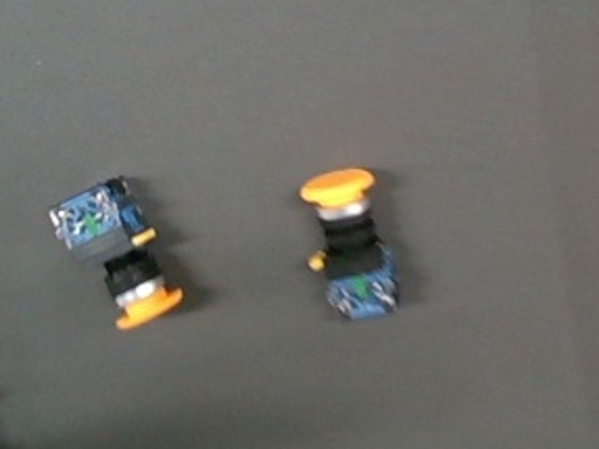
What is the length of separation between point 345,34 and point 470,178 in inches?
4.05

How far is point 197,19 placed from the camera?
1.459 feet

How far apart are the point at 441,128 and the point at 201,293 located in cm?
17.1

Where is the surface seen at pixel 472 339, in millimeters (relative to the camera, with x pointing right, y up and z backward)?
(102, -68, -467)

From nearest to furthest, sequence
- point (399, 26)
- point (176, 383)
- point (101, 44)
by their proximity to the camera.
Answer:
point (399, 26) → point (101, 44) → point (176, 383)

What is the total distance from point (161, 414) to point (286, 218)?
0.496 feet

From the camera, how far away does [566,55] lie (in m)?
0.412

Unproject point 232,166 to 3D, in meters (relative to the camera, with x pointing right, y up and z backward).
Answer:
(-0.035, 0.032, -0.465)

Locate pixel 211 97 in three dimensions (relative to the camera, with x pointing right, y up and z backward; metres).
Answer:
(-0.046, 0.069, -0.455)

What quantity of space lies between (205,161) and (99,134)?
0.196 ft

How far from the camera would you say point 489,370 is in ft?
1.545

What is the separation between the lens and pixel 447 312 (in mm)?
465

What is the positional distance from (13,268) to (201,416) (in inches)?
5.50

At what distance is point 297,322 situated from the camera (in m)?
0.485

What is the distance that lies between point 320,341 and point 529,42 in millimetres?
210

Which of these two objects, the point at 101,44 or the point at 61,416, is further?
the point at 61,416

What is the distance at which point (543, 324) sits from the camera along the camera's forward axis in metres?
0.456

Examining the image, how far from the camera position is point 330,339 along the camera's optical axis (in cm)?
48.4

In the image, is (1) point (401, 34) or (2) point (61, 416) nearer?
(1) point (401, 34)

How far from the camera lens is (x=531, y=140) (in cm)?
42.9

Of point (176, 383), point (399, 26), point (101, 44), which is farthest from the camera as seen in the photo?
point (176, 383)

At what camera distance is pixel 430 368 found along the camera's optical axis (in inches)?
18.79
